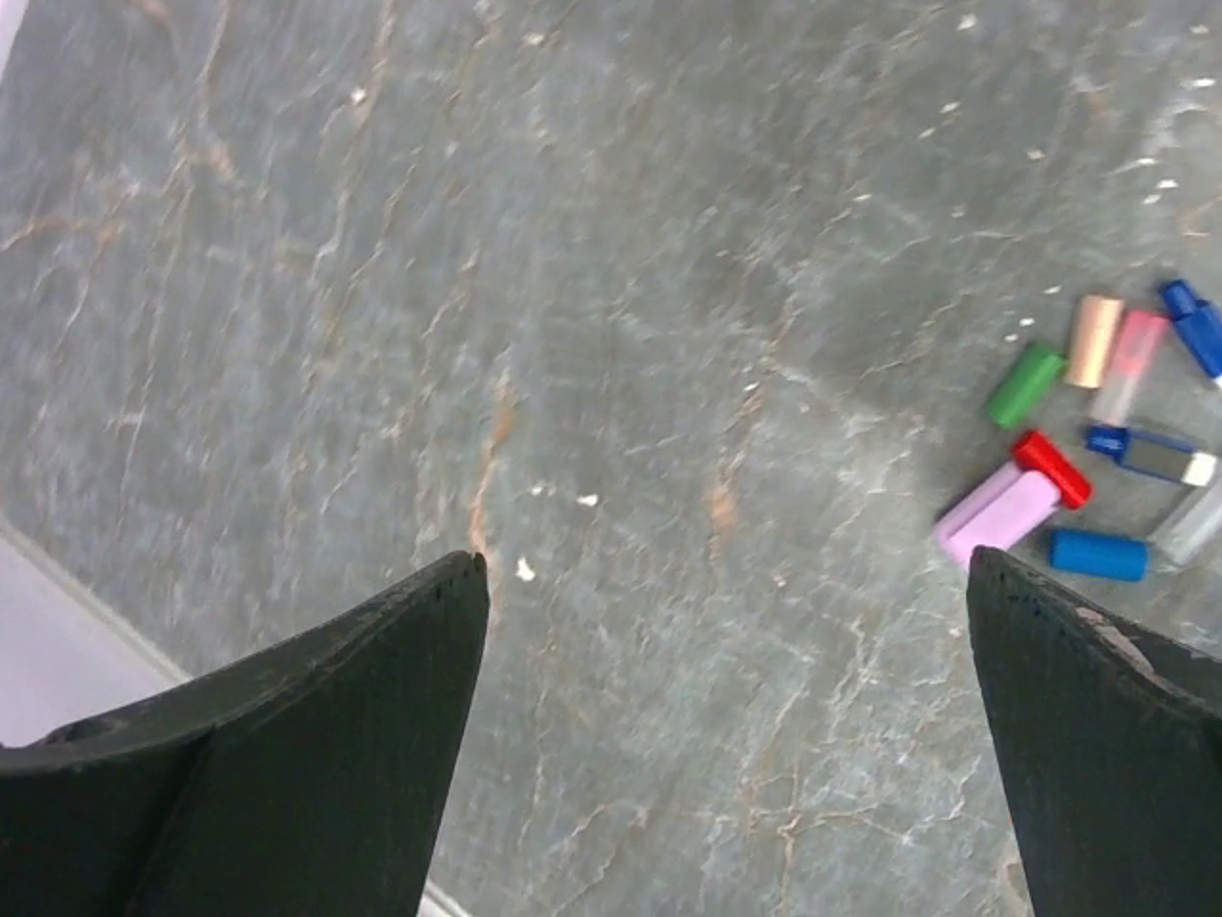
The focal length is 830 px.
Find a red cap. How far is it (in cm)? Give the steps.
Position in the image: (1039, 457)
Opposite edges: (1020, 438), (1084, 503)
Span in pixels = √((1084 - 1020)² + (503 - 438)²) = 91 px
Actual span ≈ 3.3 cm
Depth = focal length · actual span / span in pixels = 830 · 3.3 / 91 = 30.1 cm
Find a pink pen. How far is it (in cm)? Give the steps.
Position in the image: (1146, 325)
Opposite edges: (1103, 423), (1150, 312)
Span in pixels = √((1150 - 1103)² + (423 - 312)²) = 121 px
Actual span ≈ 3.9 cm
Depth = focal length · actual span / span in pixels = 830 · 3.9 / 121 = 26.8 cm
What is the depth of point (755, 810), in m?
0.366
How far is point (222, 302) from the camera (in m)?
0.365
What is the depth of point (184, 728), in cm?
7.2
